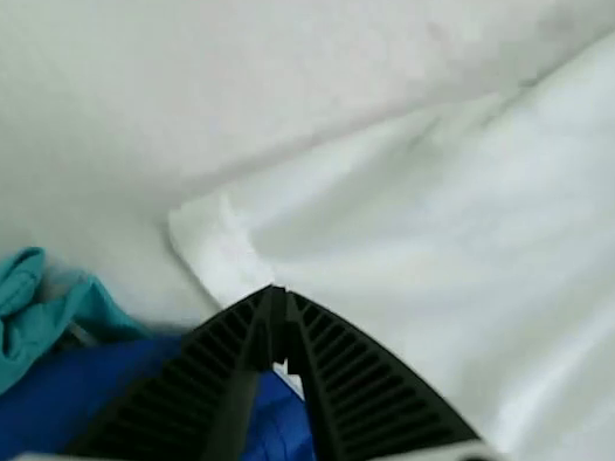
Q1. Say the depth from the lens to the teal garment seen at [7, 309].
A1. 0.152 m

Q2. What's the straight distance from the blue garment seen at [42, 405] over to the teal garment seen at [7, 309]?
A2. 0.029 m

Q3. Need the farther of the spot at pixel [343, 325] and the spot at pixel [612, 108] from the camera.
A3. the spot at pixel [612, 108]

